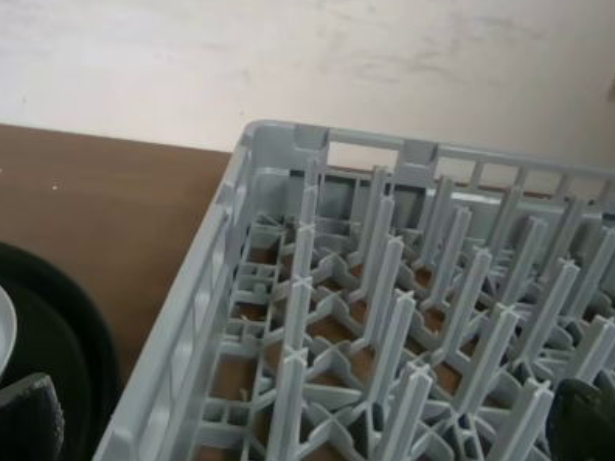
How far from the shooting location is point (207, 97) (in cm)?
58.6

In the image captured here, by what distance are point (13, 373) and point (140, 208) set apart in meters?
0.215

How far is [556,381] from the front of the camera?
32.6cm

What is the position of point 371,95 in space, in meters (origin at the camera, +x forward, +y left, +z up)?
(0.581, -0.074, 0.156)

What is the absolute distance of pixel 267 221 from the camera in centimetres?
45.9

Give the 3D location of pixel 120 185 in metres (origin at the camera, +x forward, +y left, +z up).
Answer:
(0.514, 0.193, 0.047)

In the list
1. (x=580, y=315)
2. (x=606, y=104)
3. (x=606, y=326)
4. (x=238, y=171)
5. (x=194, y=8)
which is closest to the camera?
(x=606, y=326)

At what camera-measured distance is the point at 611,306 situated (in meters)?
0.406

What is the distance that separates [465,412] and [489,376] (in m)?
0.026

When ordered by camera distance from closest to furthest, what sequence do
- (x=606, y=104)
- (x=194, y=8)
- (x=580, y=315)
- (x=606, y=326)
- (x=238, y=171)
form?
(x=606, y=326)
(x=238, y=171)
(x=580, y=315)
(x=194, y=8)
(x=606, y=104)

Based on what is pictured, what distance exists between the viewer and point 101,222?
451mm

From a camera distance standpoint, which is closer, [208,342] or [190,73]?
[208,342]

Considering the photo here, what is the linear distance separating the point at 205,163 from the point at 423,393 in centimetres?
42.8

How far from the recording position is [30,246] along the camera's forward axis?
40.7cm

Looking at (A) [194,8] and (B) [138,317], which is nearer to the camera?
(B) [138,317]

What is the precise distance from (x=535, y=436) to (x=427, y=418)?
0.257 ft

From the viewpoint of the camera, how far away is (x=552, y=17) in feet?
1.746

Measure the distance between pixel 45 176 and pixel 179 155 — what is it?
14.7 centimetres

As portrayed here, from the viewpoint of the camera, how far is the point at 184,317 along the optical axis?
0.715 feet

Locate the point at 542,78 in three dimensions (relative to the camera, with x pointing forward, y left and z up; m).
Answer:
(0.564, -0.264, 0.171)

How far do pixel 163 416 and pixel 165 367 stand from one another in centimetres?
2.0

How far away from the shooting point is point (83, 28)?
549 millimetres

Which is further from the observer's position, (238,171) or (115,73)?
(115,73)
